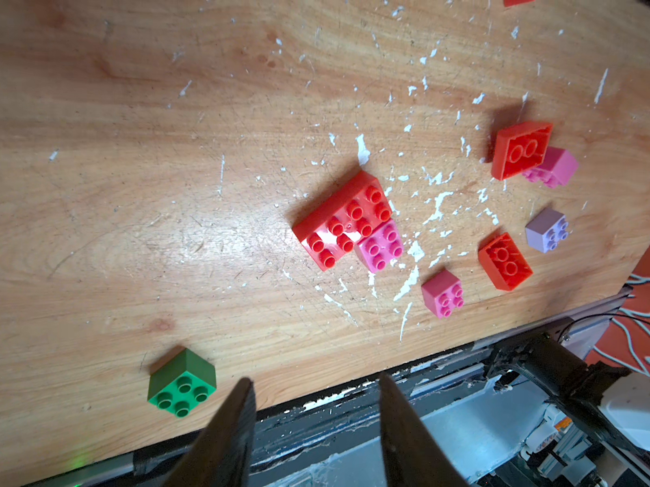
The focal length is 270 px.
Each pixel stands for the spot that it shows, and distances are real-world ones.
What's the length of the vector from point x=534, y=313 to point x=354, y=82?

~43.4 centimeters

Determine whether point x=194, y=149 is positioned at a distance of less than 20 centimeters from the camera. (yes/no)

Yes

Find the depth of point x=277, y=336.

~22.7 centimeters

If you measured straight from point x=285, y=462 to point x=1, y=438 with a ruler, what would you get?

~24.7 centimeters

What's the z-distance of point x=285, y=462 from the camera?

~31.5 centimeters

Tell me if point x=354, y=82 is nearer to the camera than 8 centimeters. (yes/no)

No

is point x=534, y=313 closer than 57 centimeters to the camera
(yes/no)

Yes

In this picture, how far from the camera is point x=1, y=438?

~16.6 centimeters

